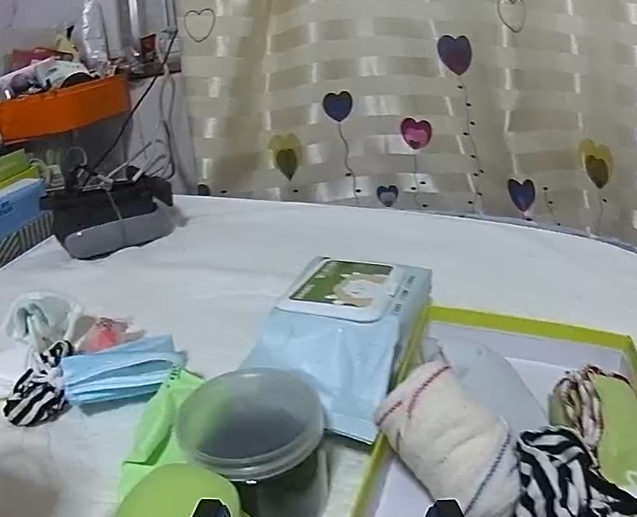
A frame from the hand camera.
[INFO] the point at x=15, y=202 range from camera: 0.661 metres
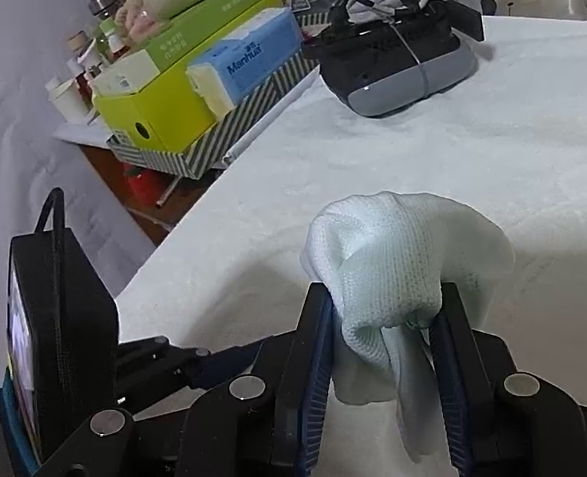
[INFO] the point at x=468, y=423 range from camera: 0.070 metres
